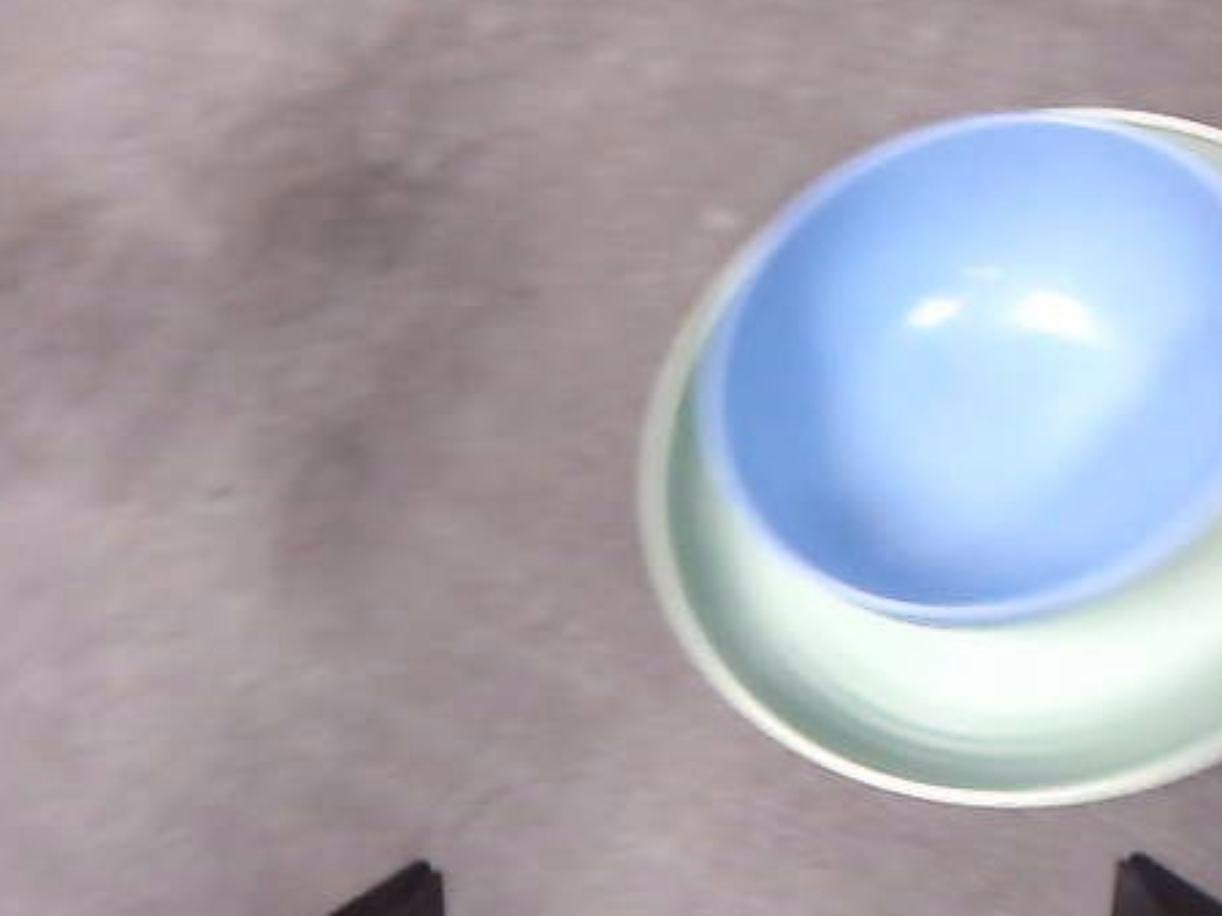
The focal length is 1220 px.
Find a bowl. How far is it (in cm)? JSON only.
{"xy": [987, 367], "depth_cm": 36.0}
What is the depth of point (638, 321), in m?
0.397
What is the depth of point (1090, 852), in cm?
30.2
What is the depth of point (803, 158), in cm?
40.3
